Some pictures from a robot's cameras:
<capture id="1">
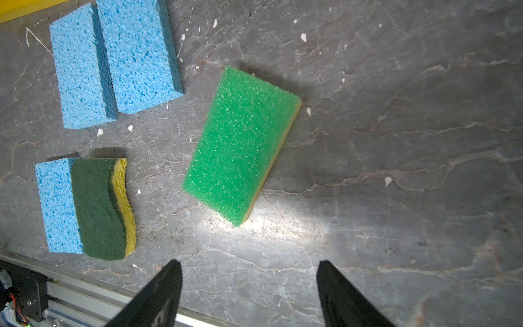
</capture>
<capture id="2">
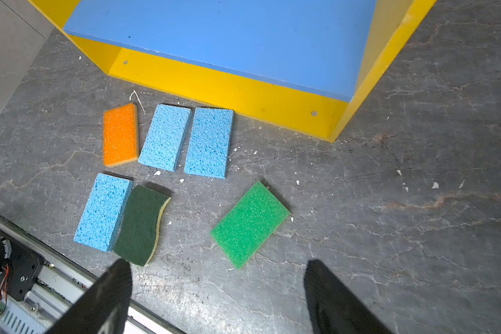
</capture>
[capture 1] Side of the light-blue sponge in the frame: left.
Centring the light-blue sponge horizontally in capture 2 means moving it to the right.
